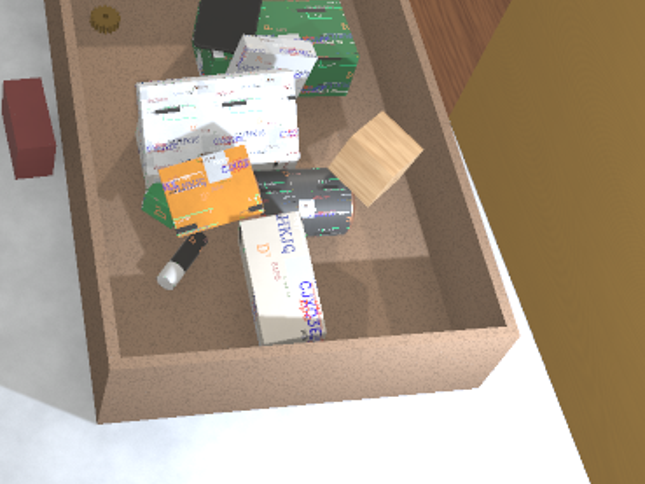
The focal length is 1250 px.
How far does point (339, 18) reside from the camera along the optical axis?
146.3cm

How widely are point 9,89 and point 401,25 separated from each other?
0.45 meters

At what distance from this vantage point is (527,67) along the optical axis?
2.04 metres

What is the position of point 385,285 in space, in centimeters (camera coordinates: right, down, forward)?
(6.8, 4.7, 136.2)

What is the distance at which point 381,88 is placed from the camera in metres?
1.50

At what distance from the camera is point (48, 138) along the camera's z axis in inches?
50.84

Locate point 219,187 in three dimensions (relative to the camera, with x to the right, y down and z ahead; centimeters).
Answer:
(-10.3, -5.4, 124.8)

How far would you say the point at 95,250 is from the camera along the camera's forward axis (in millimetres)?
1162

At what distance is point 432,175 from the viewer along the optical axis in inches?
54.16

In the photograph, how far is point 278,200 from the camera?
51.21 inches

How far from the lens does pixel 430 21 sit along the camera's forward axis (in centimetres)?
286.7

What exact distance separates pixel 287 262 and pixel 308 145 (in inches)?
9.58

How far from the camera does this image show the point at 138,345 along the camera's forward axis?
1253 mm

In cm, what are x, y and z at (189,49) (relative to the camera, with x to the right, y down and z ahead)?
(-15.7, -22.9, 147.0)
